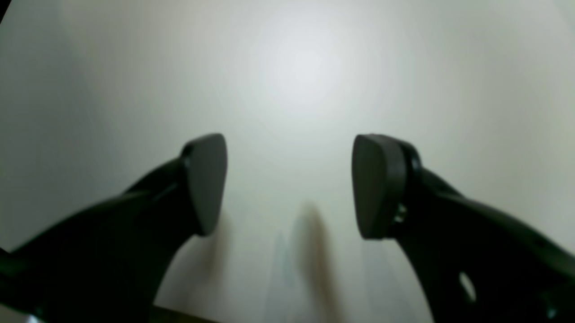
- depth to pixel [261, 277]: 19.8 centimetres
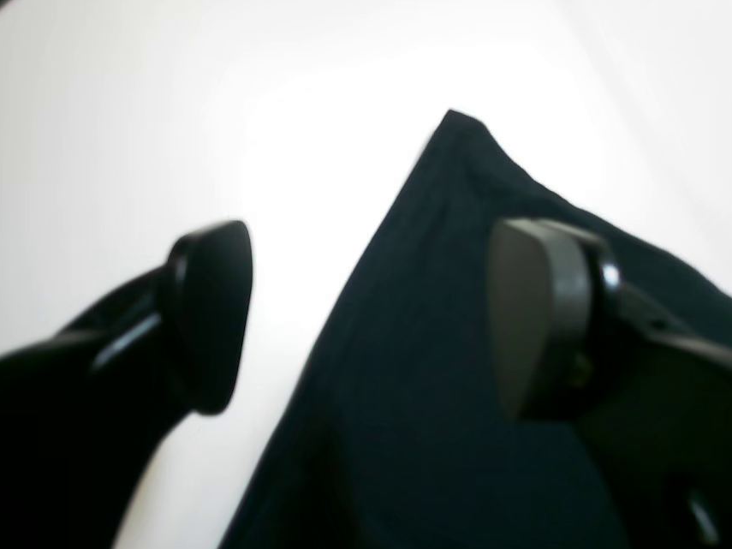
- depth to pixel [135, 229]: 23.8 centimetres
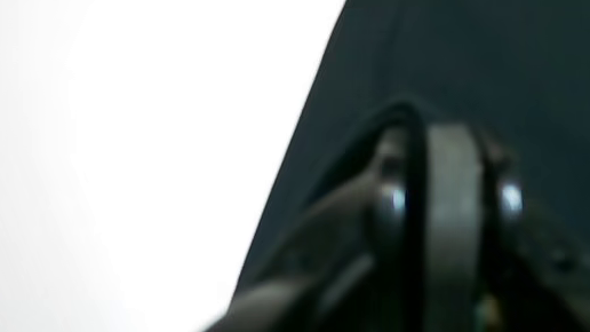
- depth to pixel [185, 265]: 22.4 centimetres
